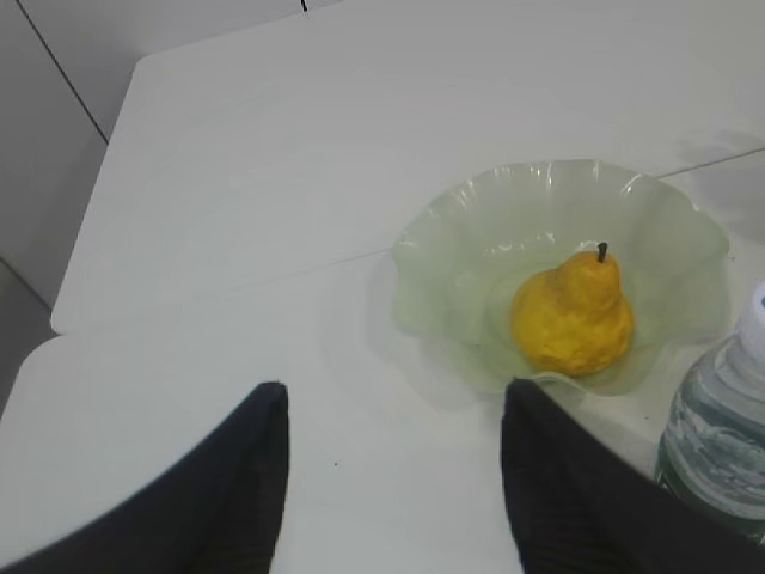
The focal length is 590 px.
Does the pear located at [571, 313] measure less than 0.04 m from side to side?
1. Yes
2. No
2. No
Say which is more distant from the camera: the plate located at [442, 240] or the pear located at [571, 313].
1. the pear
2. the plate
2. the plate
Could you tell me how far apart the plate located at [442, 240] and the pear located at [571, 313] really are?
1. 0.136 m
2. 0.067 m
1. 0.136 m
